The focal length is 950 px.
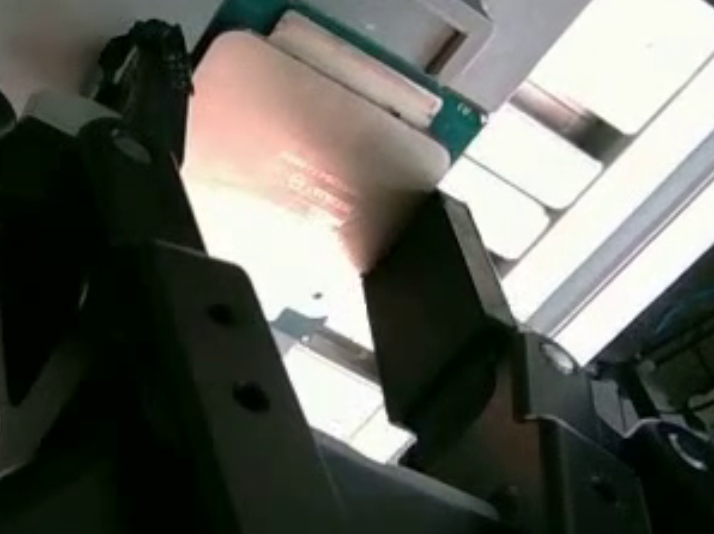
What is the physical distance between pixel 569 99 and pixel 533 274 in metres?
0.046

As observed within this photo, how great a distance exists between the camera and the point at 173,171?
4.49 inches

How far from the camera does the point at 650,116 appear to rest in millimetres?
219

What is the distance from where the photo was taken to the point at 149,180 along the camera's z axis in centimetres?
10.8

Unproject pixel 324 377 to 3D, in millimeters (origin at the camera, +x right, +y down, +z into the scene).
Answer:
(-9, 29, 251)

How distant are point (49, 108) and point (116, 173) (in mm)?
21

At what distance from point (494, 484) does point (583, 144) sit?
0.430 ft

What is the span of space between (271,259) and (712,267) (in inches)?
48.85

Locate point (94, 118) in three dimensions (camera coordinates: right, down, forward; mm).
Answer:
(-34, -19, 118)

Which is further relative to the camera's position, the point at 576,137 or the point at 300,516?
the point at 576,137

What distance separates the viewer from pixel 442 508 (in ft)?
0.306

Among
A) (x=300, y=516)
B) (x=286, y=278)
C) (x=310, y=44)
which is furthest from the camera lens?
(x=286, y=278)

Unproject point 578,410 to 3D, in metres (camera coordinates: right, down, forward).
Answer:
(0.026, 0.017, 0.119)

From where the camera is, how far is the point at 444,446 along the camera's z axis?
0.128m

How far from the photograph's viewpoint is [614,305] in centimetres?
24.6

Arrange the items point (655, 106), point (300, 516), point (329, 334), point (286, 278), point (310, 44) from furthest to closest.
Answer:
point (329, 334)
point (655, 106)
point (286, 278)
point (310, 44)
point (300, 516)

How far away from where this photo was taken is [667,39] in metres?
0.208

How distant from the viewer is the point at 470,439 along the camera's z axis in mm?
122

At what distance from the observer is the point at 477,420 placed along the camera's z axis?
0.404 feet

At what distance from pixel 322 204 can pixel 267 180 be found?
0.010 meters

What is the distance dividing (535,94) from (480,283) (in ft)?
0.281

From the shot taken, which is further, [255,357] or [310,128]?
[310,128]

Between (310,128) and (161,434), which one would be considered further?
(310,128)
